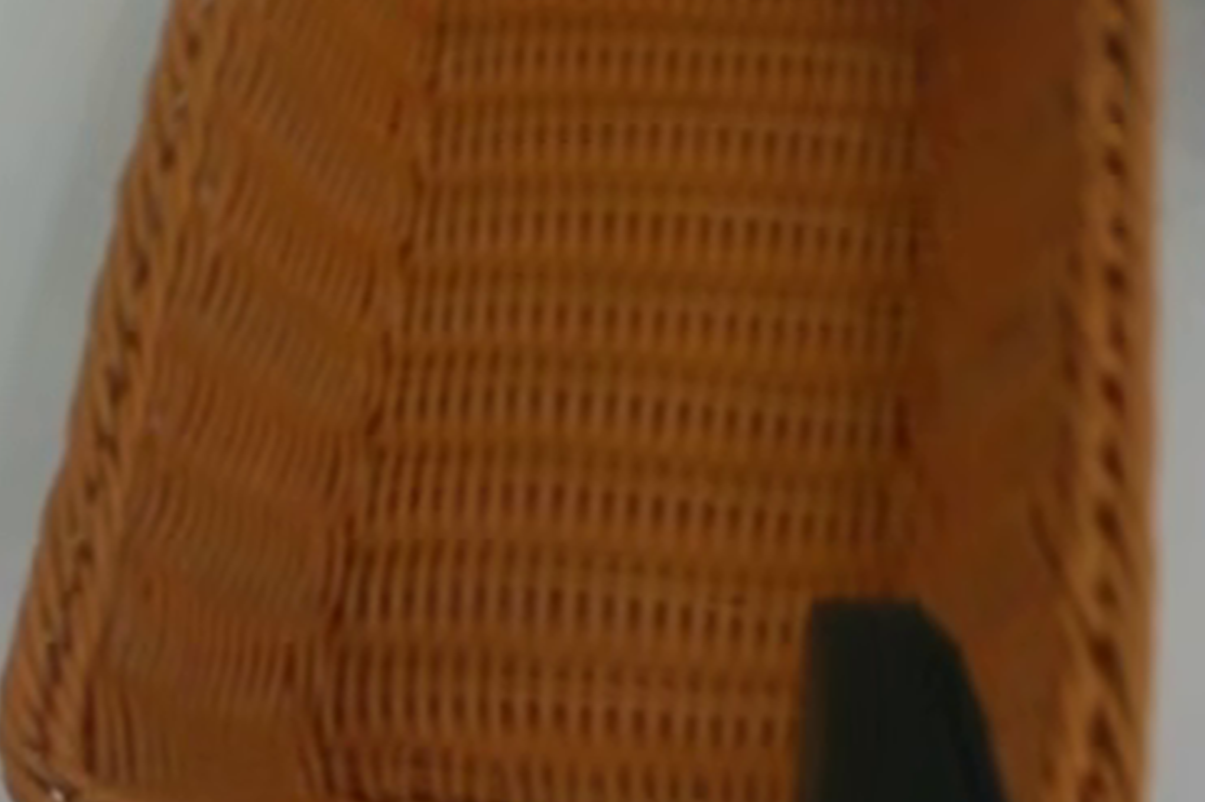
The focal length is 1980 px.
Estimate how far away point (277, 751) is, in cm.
42.2
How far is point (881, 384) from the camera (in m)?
0.46
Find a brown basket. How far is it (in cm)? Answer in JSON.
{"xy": [631, 284], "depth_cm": 47.4}
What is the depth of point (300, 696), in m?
0.43
